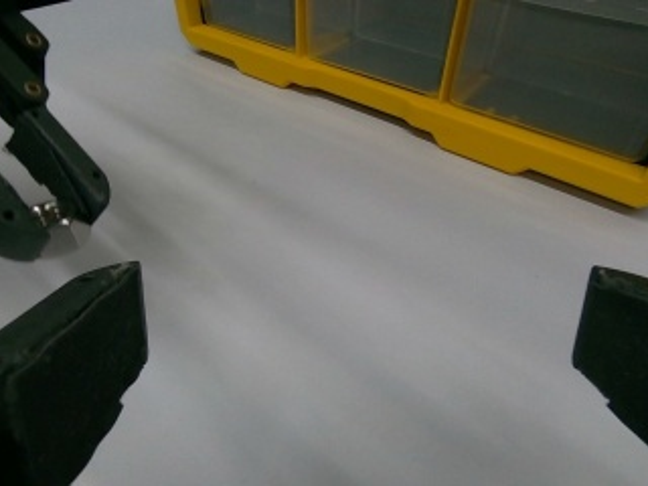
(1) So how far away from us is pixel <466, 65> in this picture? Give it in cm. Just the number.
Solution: 26.2
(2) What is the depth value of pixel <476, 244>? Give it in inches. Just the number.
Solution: 8.9
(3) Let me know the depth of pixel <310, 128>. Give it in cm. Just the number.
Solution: 30.9
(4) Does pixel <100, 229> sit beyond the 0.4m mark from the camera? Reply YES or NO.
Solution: NO
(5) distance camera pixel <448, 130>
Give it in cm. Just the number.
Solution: 27.9
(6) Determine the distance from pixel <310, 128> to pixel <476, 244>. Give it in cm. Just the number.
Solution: 14.5
